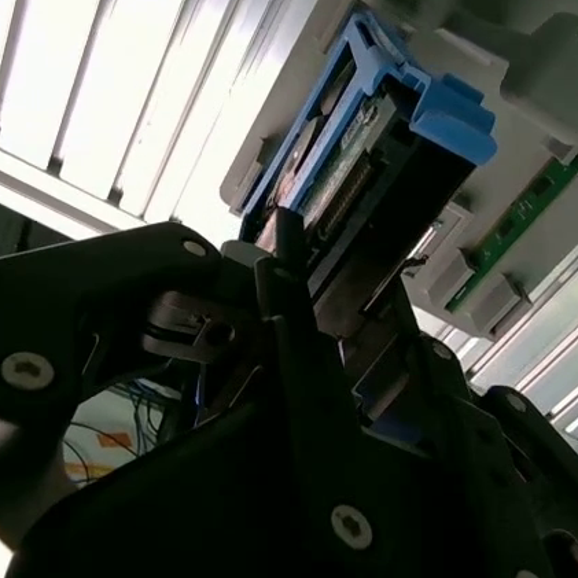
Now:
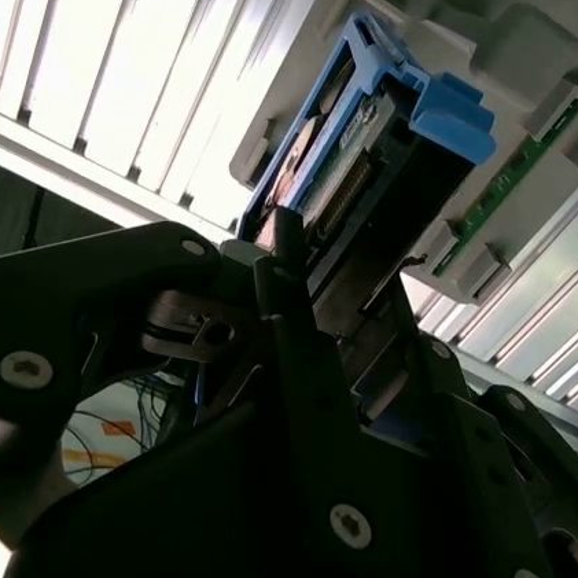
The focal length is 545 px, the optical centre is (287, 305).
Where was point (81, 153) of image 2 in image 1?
[56, 174]
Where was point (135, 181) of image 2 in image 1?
[116, 205]
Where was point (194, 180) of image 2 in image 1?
[181, 204]
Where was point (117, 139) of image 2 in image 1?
[96, 157]
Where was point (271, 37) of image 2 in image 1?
[266, 45]
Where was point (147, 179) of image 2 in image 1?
[130, 202]
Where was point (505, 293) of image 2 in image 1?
[525, 323]
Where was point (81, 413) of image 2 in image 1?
[77, 425]
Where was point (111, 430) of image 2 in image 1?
[107, 442]
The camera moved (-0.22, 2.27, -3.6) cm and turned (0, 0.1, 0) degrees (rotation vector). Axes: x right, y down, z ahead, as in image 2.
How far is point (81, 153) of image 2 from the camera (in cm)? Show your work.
Same point in image 1: (56, 174)
Lens distortion: small
Corrected for the turn = (56, 174) rotated by (0, -0.1, 0) degrees = (55, 174)
Parallax in x = 55 - 81 = -26 px
Pixels from centre = 55 - 287 = -232 px
Depth = (focal length * move right - pixels from centre * move ahead) / parallax = (545 * (-0.22) - (-232) * (-3.6)) / (-26) = (-119.9 - 835.2) / (-26) = -955.1 / (-26) = 36.7 cm
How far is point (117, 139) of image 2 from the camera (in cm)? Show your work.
Same point in image 1: (96, 157)
Lens distortion: small
Corrected for the turn = (96, 157) rotated by (0, -0.1, 0) degrees = (95, 157)
Parallax in x = 95 - 117 = -22 px
Pixels from centre = 95 - 287 = -192 px
Depth = (focal length * move right - pixels from centre * move ahead) / parallax = (545 * (-0.22) - (-192) * (-3.6)) / (-22) = (-119.9 - 691.2) / (-22) = -811.1 / (-22) = 36.9 cm
